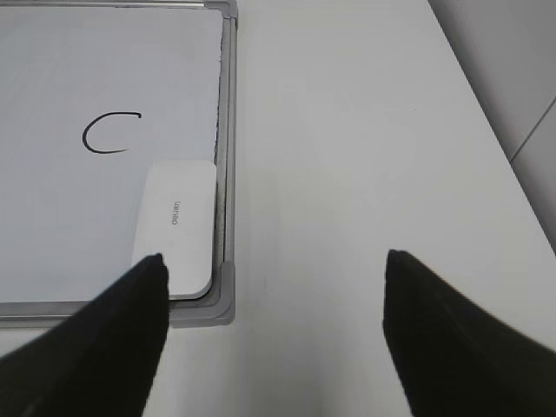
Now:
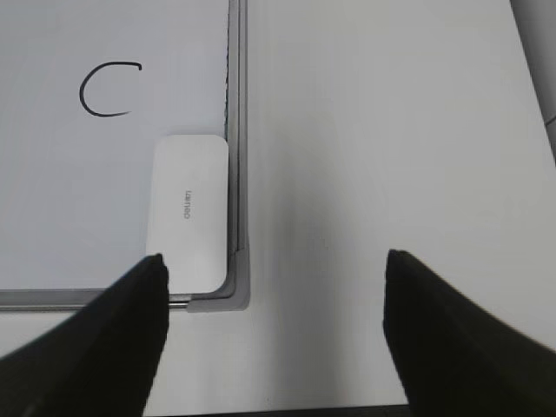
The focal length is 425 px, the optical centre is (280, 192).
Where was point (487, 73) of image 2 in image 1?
[449, 118]
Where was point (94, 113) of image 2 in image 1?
[94, 151]
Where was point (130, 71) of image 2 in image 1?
[131, 119]
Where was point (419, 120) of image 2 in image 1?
[392, 154]
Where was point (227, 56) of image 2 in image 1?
[217, 107]
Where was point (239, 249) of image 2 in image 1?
[224, 262]
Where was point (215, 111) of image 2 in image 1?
[206, 148]
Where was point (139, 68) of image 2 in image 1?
[139, 116]
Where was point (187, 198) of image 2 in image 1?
[175, 207]
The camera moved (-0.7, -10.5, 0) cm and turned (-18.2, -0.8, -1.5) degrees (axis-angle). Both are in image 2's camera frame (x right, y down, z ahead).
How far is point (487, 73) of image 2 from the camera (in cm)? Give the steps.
Match in image 1: (449, 118)
Lens distortion: small
With the camera's turn undone = (449, 118) rotated by (18.2, 0.8, 1.5) degrees = (480, -30)
Shift in y = -30 - 73 = -103 px
Pixels from centre = -30 - 192 = -222 px
Depth = (focal length * move down - pixels from centre * move ahead) / shift = (425 * (-10.5) - (-222) * 0) / (-103) = (-4462.5 - 0) / (-103) = -4462.5 / (-103) = 43.3 cm
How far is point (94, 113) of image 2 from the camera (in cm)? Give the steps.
Match in image 1: (94, 151)
Lens distortion: small
With the camera's turn undone = (94, 151) rotated by (18.2, 0.8, 1.5) degrees = (88, 1)
Shift in y = 1 - 113 = -112 px
Pixels from centre = 1 - 192 = -191 px
Depth = (focal length * move down - pixels from centre * move ahead) / shift = (425 * (-10.5) - (-191) * 0) / (-112) = (-4462.5 - 0) / (-112) = -4462.5 / (-112) = 39.8 cm
